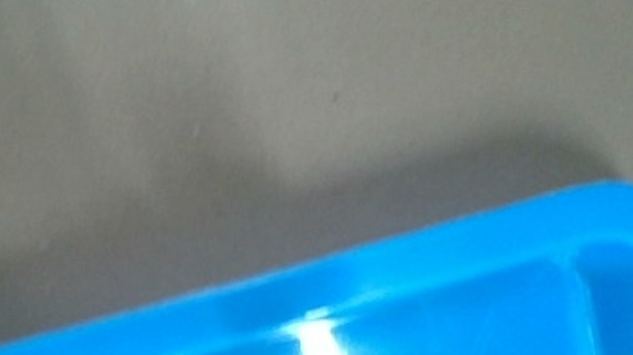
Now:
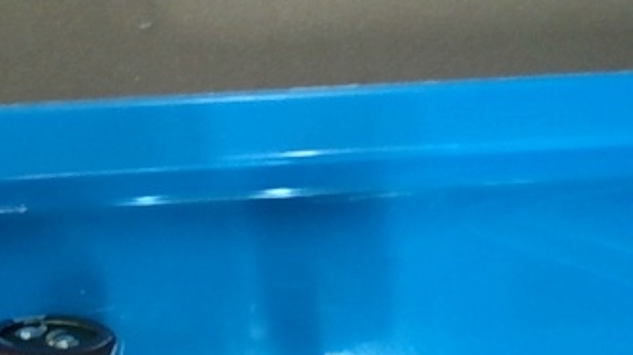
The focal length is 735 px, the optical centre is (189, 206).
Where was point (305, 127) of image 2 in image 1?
[180, 329]
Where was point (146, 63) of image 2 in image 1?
[52, 274]
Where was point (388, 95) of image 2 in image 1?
[241, 290]
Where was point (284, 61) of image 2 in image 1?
[165, 248]
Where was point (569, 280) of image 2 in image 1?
out of view
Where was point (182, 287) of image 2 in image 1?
out of view
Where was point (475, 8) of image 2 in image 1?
[312, 170]
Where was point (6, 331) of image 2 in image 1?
out of view
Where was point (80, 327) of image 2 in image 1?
out of view
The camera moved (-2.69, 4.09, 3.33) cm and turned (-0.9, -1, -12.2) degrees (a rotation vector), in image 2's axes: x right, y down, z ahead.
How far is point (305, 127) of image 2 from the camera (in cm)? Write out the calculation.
Same point in image 1: (180, 329)
Lens distortion: small
With the camera's turn undone = (180, 329) rotated by (0.9, 1, 12.2) degrees = (168, 314)
Parallax in y = 314 - 127 = 187 px
Pixels from centre = 314 - 206 = 108 px
Depth = (focal length · move down - pixels from centre · move ahead) / parallax = (735 · 4.09 - 108 · 3.33) / 187 = (3006.15 - 359.64) / 187 = 2646.51 / 187 = 14.2 cm
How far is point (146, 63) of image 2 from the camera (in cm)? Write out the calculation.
Same point in image 1: (52, 274)
Lens distortion: small
With the camera's turn undone = (52, 274) rotated by (0.9, 1, 12.2) degrees = (55, 233)
Parallax in y = 233 - 63 = 170 px
Pixels from centre = 233 - 206 = 27 px
Depth = (focal length · move down - pixels from centre · move ahead) / parallax = (735 · 4.09 - 27 · 3.33) / 170 = (3006.15 - 89.91) / 170 = 2916.24 / 170 = 17.2 cm
